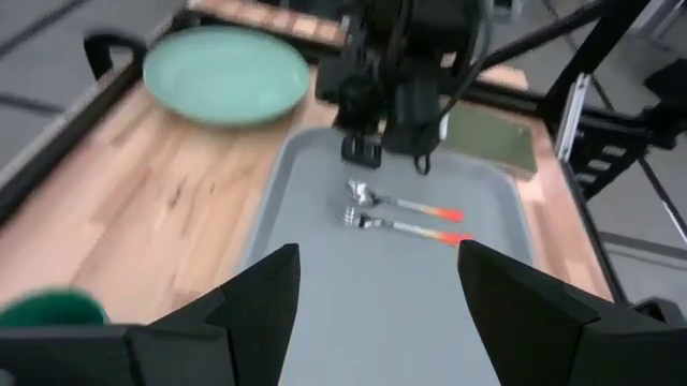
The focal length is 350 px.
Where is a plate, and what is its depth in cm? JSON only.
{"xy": [228, 75], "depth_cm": 59.9}
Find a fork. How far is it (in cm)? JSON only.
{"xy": [356, 219], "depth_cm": 45.6}
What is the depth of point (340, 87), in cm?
41.2
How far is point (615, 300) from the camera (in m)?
0.45
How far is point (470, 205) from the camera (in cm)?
50.8
